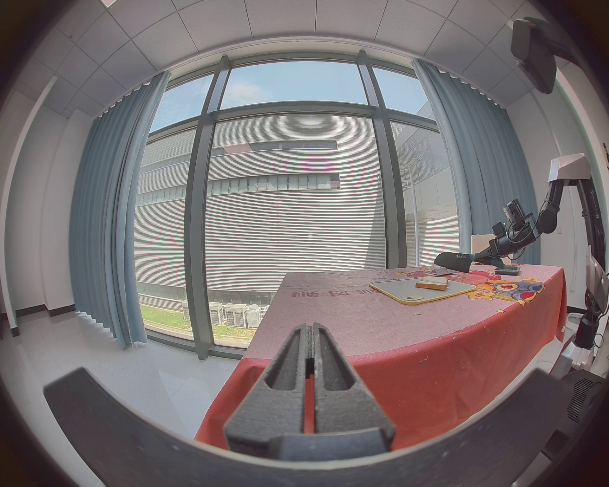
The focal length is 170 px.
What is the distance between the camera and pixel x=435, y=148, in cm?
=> Around 111.9 centimeters.
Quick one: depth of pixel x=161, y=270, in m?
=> It's roughly 1.141 meters from the lens.
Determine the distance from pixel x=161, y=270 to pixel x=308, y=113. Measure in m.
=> ~1.821 meters
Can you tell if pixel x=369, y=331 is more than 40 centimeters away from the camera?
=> No.
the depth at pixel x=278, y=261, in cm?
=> 116.8 centimeters from the camera.
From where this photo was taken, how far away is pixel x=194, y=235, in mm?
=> 1058 millimeters from the camera.
